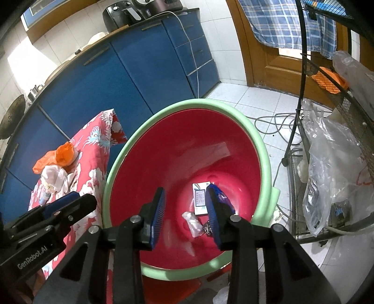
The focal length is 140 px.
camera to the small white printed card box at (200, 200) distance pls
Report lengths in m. around 0.368 metres
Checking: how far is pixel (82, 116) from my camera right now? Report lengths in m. around 0.558 metres
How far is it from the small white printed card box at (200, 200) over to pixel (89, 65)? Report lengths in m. around 0.758 metres
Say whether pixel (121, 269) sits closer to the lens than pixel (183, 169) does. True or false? true
